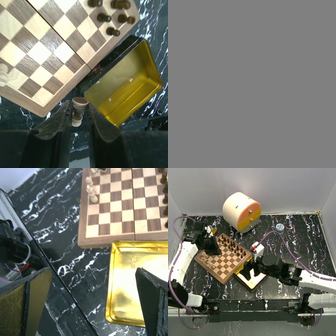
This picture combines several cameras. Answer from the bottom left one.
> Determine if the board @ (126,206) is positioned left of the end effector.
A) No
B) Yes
A)
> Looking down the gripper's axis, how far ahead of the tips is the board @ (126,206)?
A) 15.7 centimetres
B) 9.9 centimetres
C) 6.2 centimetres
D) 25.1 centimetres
D)
